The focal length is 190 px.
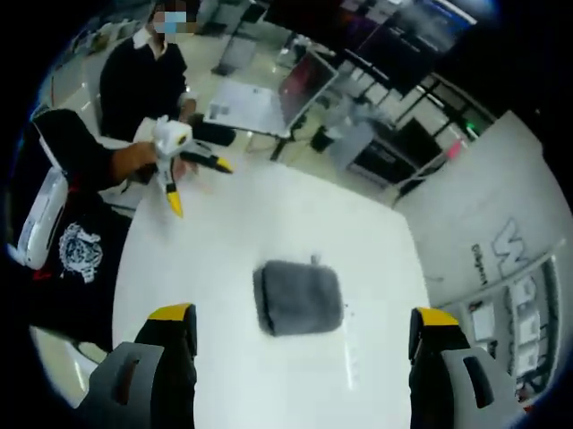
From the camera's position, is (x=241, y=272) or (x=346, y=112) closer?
(x=241, y=272)

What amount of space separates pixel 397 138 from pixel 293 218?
96.76 inches

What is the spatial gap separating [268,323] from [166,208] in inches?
14.11

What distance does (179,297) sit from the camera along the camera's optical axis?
1.016 feet

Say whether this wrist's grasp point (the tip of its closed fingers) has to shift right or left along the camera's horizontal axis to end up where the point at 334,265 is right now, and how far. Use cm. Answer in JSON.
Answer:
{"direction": "right", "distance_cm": 9.5}

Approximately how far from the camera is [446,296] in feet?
5.887

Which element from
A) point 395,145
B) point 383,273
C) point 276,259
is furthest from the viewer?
point 395,145

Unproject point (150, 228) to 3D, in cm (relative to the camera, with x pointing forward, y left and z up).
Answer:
(33.6, 33.7, -1.2)

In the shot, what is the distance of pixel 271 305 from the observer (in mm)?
360

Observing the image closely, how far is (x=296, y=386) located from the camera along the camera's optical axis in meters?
0.321

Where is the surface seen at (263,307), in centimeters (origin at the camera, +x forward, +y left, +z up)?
(39.0, 7.9, -18.9)

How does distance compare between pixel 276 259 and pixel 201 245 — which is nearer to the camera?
pixel 201 245

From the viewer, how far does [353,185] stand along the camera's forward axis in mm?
2298

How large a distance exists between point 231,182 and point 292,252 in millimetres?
263

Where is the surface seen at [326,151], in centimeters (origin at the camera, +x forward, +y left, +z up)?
(239.5, -36.5, 95.9)

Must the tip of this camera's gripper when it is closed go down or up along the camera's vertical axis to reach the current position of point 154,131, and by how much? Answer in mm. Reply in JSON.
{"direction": "up", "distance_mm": 231}

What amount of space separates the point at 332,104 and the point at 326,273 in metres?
3.505

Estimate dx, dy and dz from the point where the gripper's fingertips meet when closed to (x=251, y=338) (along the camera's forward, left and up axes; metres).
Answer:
(0.216, 0.113, -0.191)

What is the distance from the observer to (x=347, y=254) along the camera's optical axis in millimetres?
610

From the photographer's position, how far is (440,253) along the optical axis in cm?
202.0

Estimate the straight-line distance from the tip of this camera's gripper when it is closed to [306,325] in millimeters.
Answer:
285

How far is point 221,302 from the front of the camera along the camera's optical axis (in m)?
0.353

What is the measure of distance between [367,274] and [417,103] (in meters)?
4.325

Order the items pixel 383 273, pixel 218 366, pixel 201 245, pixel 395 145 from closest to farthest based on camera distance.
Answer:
pixel 218 366 < pixel 201 245 < pixel 383 273 < pixel 395 145

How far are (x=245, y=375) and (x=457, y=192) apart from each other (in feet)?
8.978

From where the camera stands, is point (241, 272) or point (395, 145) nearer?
point (241, 272)

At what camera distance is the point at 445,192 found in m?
1.958
